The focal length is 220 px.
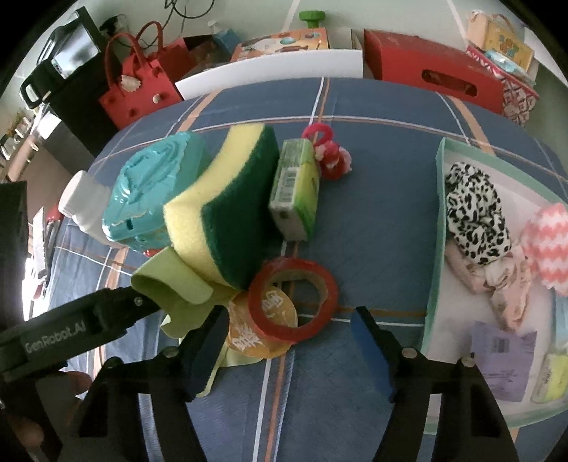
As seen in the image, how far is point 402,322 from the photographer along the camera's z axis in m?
0.129

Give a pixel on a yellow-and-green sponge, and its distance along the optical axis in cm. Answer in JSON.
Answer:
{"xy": [227, 210], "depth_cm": 10.4}

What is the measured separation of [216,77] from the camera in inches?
13.16

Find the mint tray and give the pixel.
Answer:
(438, 220)

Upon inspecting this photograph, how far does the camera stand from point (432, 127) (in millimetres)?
192

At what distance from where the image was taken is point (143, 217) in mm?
103

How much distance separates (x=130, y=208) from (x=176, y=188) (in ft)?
0.118

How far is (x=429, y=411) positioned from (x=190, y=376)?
0.154 metres

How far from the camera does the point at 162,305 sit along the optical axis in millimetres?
106

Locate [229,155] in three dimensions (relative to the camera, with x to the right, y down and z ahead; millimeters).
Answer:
(-34, -57, 118)

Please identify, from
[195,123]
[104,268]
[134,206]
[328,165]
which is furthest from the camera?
[195,123]

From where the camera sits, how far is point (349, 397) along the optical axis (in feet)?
0.383

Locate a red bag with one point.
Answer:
[138, 89]

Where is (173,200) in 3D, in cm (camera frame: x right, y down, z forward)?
(-5.7, -2.5, 9.6)

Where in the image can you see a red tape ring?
(293, 299)

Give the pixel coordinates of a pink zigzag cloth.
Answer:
(546, 245)

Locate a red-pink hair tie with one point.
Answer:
(330, 156)

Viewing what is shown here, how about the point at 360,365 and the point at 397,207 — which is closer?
the point at 360,365

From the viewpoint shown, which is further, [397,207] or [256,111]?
[256,111]

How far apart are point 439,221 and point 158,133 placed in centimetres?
42.5

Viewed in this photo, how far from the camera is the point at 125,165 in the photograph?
0.423ft

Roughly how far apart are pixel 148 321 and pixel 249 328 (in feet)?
0.363

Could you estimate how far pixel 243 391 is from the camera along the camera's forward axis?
13.1 centimetres
